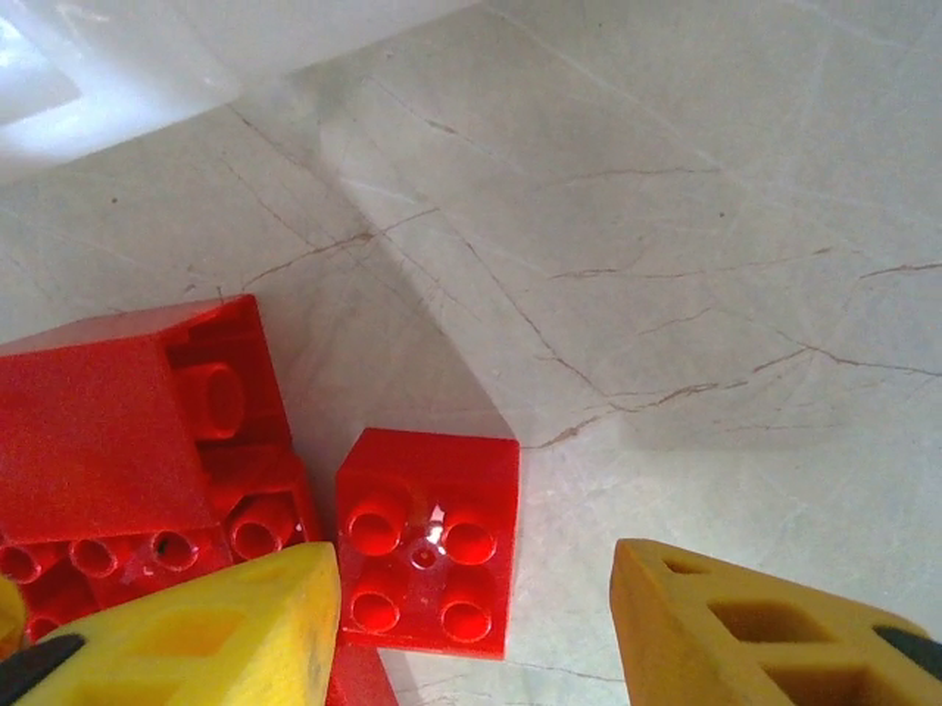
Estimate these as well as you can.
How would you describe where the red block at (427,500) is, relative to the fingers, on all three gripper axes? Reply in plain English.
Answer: Travel 0.008 metres left, 0.006 metres up and 0.011 metres forward.
